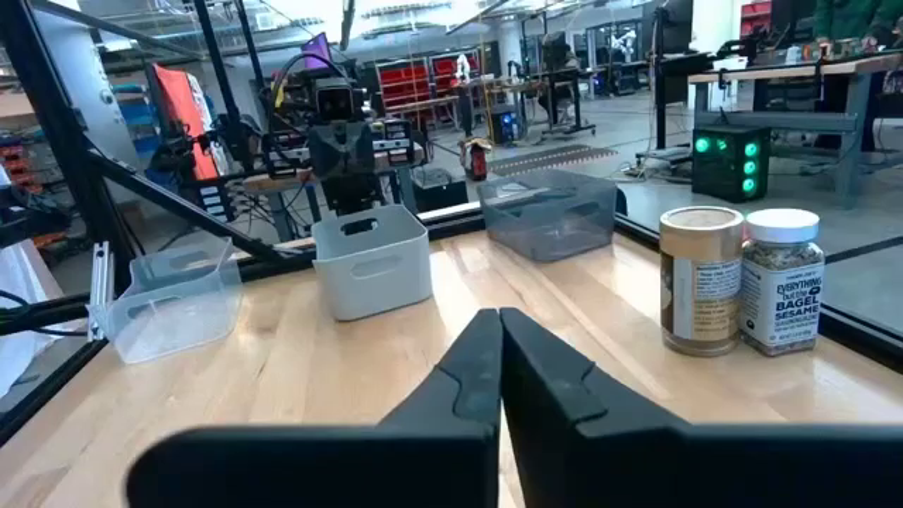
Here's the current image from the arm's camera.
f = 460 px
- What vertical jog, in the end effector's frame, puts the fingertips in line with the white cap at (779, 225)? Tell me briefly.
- Move 3.8 cm down.
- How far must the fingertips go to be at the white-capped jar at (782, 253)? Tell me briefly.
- roughly 32.0 cm
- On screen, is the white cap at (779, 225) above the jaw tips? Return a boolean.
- True.
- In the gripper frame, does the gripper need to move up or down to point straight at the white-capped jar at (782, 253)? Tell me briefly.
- You'd move down.
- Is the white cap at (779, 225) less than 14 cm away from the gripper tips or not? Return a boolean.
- False
